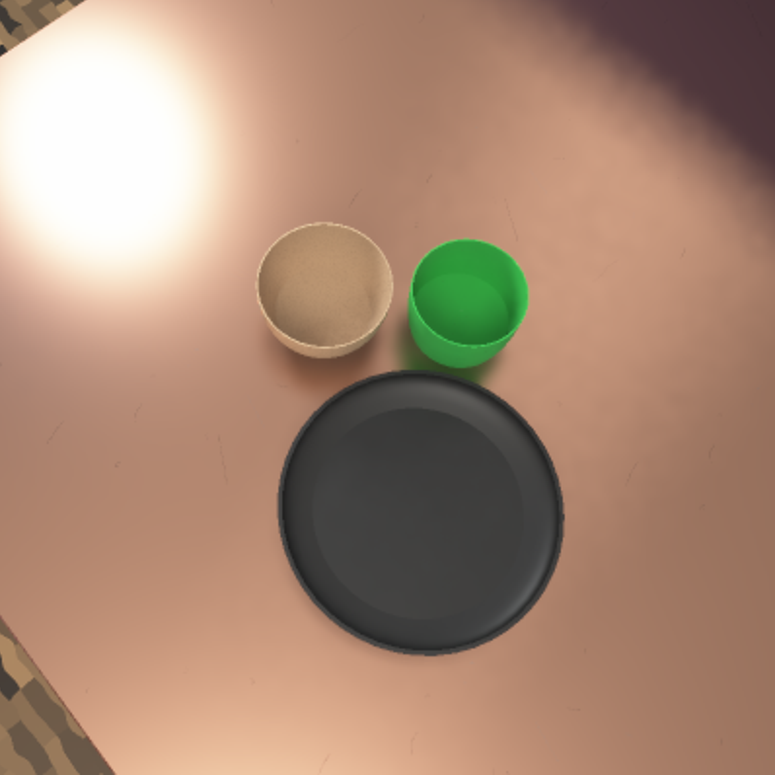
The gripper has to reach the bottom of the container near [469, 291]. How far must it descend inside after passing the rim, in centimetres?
7 cm
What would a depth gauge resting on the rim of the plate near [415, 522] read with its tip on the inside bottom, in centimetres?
2 cm
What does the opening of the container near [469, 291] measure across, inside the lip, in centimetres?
11 cm
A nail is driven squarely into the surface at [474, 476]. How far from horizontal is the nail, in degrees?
90°
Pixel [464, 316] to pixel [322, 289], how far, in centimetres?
14 cm
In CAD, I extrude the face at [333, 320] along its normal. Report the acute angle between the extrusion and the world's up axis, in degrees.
0°
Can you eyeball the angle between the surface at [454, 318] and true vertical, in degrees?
90°
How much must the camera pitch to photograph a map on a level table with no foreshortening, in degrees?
18°
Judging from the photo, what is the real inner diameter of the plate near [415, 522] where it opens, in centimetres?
25 cm
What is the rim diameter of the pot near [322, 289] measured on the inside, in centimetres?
13 cm
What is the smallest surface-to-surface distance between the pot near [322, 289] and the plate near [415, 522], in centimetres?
3 cm
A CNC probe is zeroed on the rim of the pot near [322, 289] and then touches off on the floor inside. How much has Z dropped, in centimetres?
7 cm
